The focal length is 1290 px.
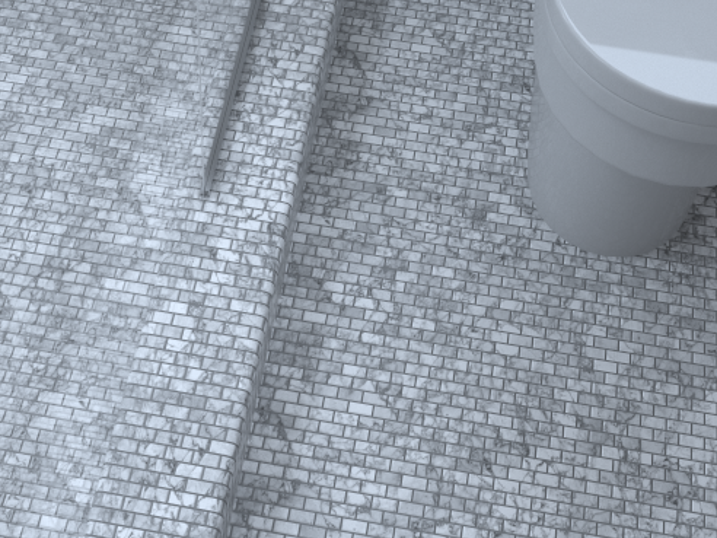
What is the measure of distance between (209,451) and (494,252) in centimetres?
53

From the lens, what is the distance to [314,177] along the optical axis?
183cm

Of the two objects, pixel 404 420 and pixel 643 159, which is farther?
pixel 404 420

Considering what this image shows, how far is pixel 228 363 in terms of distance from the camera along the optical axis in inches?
60.0

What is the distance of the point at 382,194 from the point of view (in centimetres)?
182

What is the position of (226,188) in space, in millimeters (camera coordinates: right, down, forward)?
(-171, -104, 1672)

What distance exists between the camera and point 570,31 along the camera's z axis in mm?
1384

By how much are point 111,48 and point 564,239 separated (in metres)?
0.77

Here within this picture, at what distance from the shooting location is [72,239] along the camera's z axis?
5.95 ft

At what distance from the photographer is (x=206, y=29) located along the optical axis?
2332 mm

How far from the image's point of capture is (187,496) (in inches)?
56.0

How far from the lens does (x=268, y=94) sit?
177cm

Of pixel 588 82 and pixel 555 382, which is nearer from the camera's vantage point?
pixel 588 82

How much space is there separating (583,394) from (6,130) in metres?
0.92

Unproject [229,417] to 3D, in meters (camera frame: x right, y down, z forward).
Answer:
(-0.15, 0.17, 1.48)

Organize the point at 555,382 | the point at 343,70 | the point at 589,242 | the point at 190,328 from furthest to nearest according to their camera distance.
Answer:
the point at 343,70
the point at 589,242
the point at 555,382
the point at 190,328

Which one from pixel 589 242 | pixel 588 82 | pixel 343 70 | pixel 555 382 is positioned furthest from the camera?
pixel 343 70

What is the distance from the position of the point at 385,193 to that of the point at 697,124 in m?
0.56

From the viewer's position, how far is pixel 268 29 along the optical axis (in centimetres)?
184

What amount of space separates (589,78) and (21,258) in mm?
839

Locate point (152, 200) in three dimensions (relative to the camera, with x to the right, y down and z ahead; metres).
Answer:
(-0.32, -0.11, 2.02)

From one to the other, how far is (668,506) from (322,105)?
0.75m

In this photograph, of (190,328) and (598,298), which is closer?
(190,328)
